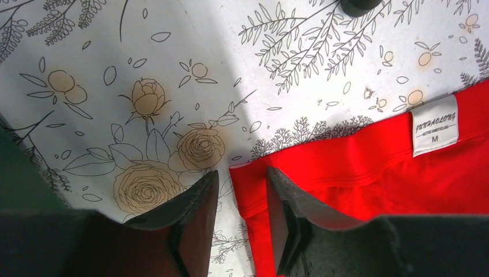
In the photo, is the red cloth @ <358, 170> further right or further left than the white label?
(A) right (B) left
(B) left
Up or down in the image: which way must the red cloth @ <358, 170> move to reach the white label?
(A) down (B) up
(B) up
